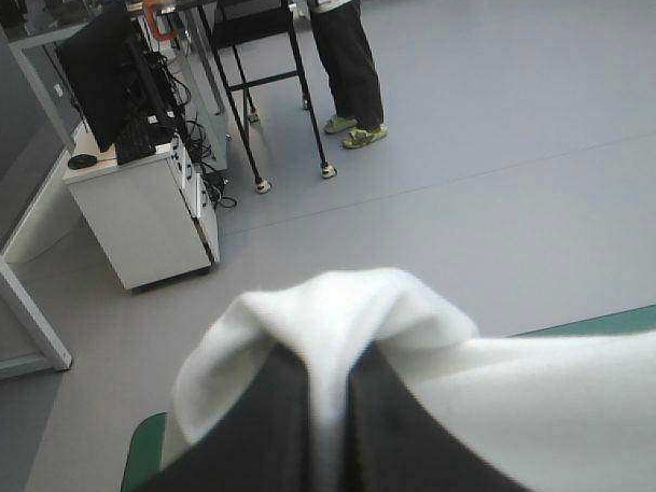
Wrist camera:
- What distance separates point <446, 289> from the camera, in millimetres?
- Roughly 2136 mm.
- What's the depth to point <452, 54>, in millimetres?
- The camera is 4064 mm from point <452, 54>.
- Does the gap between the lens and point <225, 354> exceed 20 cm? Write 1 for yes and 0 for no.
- 0
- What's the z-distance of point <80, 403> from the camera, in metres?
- That's 2.051 m.
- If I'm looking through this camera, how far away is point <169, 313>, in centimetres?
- About 237.0 cm.
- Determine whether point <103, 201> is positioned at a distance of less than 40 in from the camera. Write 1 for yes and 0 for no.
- 0
